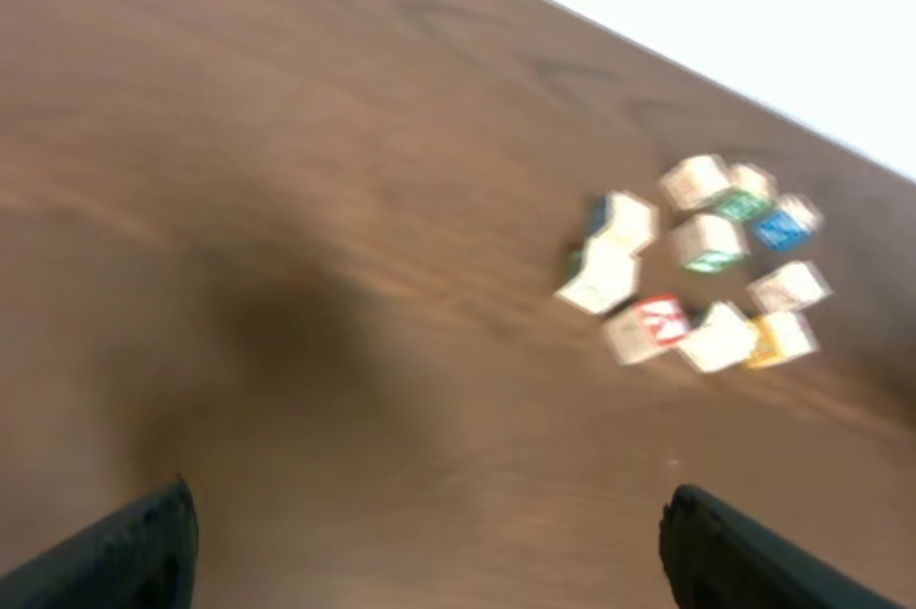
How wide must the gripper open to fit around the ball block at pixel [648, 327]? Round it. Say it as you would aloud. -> three centimetres
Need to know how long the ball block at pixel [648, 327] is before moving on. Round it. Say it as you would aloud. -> five centimetres
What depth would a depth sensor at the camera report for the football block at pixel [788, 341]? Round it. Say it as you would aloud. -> thirty-eight centimetres
